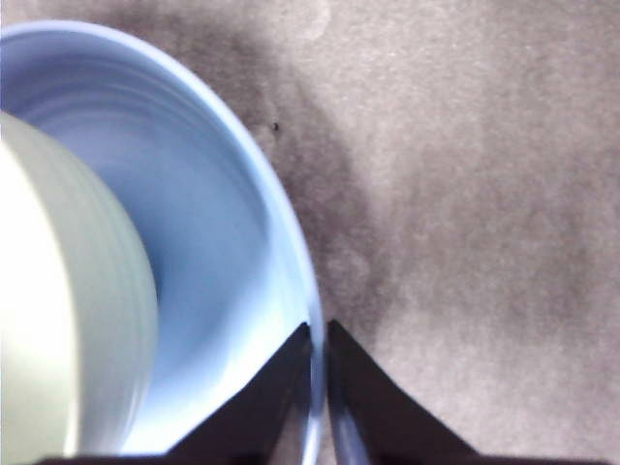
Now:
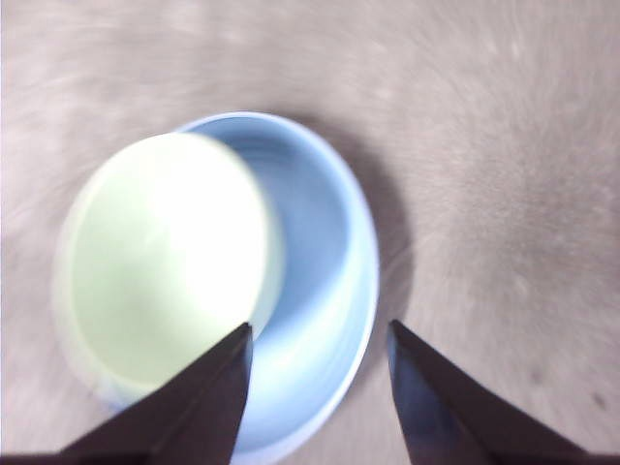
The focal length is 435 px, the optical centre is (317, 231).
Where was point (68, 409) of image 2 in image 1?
out of view
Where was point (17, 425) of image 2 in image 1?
out of view
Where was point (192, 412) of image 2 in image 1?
on the gripper
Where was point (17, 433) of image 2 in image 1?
out of view
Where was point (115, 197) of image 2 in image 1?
out of view
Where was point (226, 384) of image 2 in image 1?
on the gripper
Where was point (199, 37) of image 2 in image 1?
out of view
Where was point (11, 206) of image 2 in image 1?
out of view
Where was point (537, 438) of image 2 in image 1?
on the gripper
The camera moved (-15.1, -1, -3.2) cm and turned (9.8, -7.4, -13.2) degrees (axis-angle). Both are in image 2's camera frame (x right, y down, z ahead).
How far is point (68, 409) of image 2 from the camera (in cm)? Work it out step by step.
Same point in image 1: out of view, so can't triangulate
Estimated depth ≈ 30.9 cm
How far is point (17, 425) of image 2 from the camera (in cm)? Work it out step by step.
Same point in image 1: out of view, so can't triangulate
Estimated depth ≈ 32.8 cm
